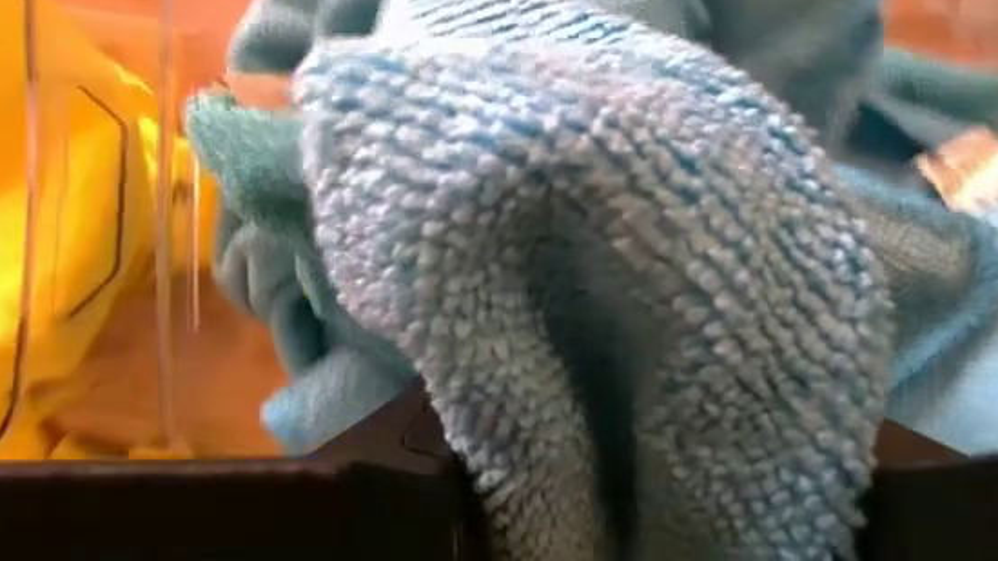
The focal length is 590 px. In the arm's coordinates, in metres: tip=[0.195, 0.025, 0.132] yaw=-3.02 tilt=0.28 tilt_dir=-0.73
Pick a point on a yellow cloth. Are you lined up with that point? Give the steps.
Yellow cloth: pixel (97, 104)
Spot straight below the gripper: (603, 335)
Error right in the picture ≈ -0.171 m
Error up in the picture ≈ 0.047 m
Picture right, in the arm's axes = (cos(yaw), sin(yaw)) = (cos(-3.02), sin(-3.02)) = (-0.993, -0.121)
Picture up, in the arm's axes = (-sin(yaw), cos(yaw)) = (0.121, -0.993)
Move = error right × picture right + error up × picture up = -0.171 × (-0.993, -0.121) + 0.047 × (0.121, -0.993) = (0.175, -0.026) m
Target = tip + move = (0.195, 0.025) + (0.175, -0.026) = (0.370, -0.001) m
Length of the move = √(0.175² + (-0.026)²) = 0.177 m
Lined up (within 0.02 m)? 0.177 ≥ 0.02, so no
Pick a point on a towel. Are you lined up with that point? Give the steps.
Towel: pixel (590, 236)
Spot straight below the gripper: (603, 335)
Error right in the picture ≈ 0.003 m
Error up in the picture ≈ 0.026 m
Picture right, in the arm's axes = (cos(yaw), sin(yaw)) = (cos(-3.02), sin(-3.02)) = (-0.993, -0.121)
Picture up, in the arm's axes = (-sin(yaw), cos(yaw)) = (0.121, -0.993)
Move = error right × picture right + error up × picture up = 0.003 × (-0.993, -0.121) + 0.026 × (0.121, -0.993) = (0.000, -0.026) m
Target = tip + move = (0.195, 0.025) + (0.000, -0.026) = (0.195, -0.001) m
Length of the move = √(0.000² + (-0.026)²) = 0.026 m
Lined up (within 0.02 m)? 0.026 ≥ 0.02, so no
